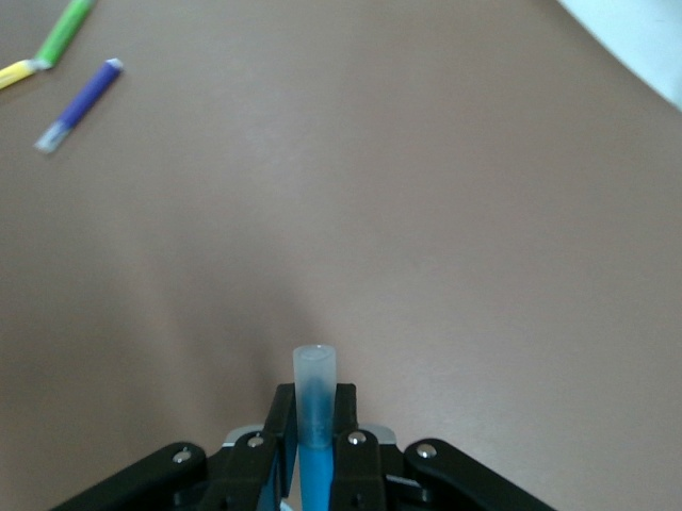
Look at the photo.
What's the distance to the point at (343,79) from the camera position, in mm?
464 mm
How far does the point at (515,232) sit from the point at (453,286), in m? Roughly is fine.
0.08 m
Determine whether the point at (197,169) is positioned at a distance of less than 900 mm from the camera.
Yep
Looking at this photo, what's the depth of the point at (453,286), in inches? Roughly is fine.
15 in
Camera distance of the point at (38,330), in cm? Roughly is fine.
40 cm
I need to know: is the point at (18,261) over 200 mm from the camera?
Yep
